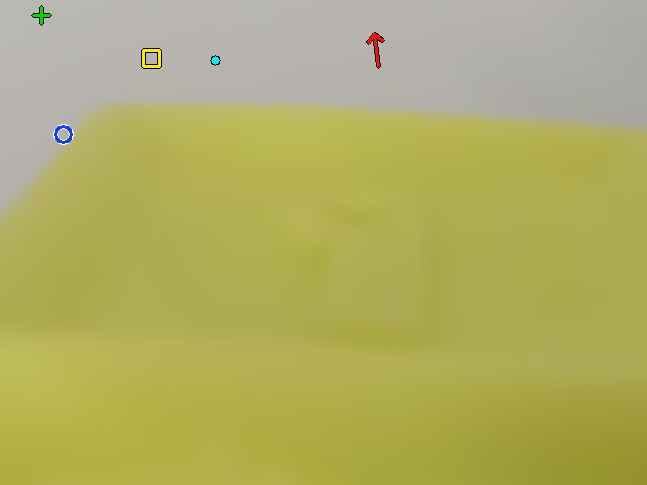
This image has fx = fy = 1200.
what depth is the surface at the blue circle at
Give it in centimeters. 23.0
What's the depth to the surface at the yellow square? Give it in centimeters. 22.4
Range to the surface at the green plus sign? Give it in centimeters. 22.2
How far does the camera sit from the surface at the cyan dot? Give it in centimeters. 22.4
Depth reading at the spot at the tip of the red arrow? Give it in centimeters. 22.1
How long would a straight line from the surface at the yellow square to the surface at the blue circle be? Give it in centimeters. 2.3
